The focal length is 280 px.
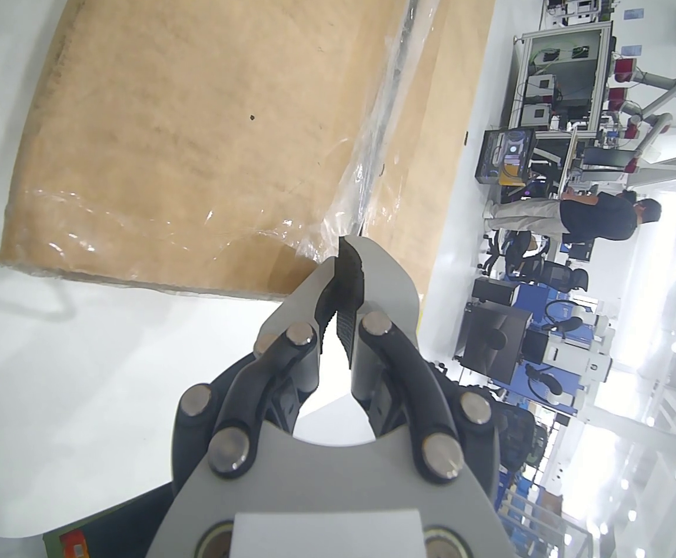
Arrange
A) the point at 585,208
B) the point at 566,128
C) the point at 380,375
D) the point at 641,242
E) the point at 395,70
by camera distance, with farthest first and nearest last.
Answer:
the point at 641,242
the point at 566,128
the point at 585,208
the point at 395,70
the point at 380,375

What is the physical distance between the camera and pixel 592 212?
2.410 m

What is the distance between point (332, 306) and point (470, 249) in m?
3.285

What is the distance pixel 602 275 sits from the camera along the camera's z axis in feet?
14.893

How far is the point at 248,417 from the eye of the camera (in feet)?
0.214

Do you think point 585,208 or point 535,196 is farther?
point 535,196

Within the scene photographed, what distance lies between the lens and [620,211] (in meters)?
2.202

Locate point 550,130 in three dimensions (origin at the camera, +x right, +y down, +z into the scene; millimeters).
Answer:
(2143, -1493, 2607)

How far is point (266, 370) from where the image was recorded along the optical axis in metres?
0.077

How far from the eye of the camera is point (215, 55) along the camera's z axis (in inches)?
3.42

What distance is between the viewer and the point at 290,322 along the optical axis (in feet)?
0.313

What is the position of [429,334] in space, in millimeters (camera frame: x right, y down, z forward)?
(834, 524, 2669)

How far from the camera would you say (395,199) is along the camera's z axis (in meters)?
0.182

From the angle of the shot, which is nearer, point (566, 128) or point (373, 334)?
point (373, 334)

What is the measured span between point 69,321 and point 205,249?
18.3cm

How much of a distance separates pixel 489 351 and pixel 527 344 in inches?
17.56

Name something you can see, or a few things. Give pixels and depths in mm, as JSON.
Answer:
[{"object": "tape", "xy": [329, 224], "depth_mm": 142}, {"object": "box", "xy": [182, 106], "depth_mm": 85}]

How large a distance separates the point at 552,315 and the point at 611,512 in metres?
4.156
